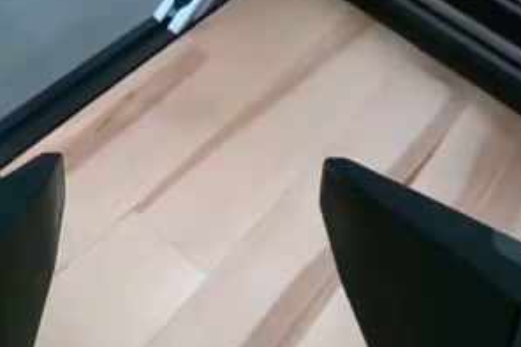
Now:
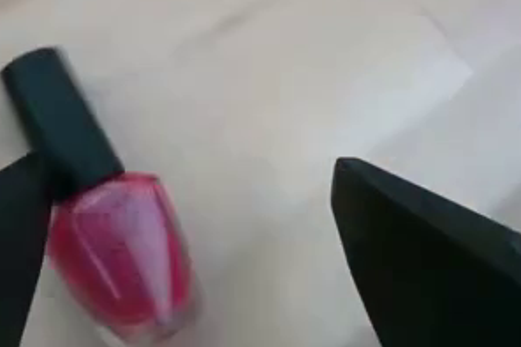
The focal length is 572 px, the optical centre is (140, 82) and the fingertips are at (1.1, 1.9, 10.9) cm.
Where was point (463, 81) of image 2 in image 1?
[199, 284]
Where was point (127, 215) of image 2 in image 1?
out of view
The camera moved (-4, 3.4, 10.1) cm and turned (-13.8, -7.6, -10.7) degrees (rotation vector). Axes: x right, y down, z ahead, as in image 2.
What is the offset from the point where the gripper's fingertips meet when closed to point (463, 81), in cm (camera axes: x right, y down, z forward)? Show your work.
In image 1: (199, 284)
Lens distortion: small
With the camera's turn undone = (199, 284) rotated by (13.8, 7.6, 10.7) degrees = (247, 155)
Disparity in x = 247 - 463 = -216 px
Pixels from centre = 247 - 140 = 107 px
Depth = (focal length * move right - pixels from centre * move ahead) / disparity = (572 * (-4) - 107 * 10.1) / (-216) = (-2288 - 1080.7) / (-216) = -3368.7 / (-216) = 15.6 cm
Right of the camera = (x - centre x) * depth / focal length = (463 - 140) * 15.6 / 572 = 8.8 cm
Down from the camera = (y - centre y) * depth / focal length = (81 - 82) * 15.6 / 572 = 0.0 cm
From the fingertips = (right, down, depth) - fingertips = (8.8, 0.0, 15.6) - (1.1, 1.9, 10.9) = (7.7, -1.9, 4.7) cm
Between the fingers? no
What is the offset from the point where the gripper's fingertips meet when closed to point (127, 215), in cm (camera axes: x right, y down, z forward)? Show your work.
In image 1: out of view, so can't triangulate
Depth by eye ≈ 11.1 cm
Right of the camera = (x - centre x) * depth / focal length = (127 - 140) * 11.1 / 572 = -0.3 cm
Down from the camera = (y - centre y) * depth / focal length = (215 - 82) * 11.1 / 572 = 2.6 cm
From the fingertips = (right, down, depth) - fingertips = (-0.3, 2.6, 11.1) - (1.1, 1.9, 10.9) = (-1.4, 0.7, 0.2) cm
Between the fingers? yes
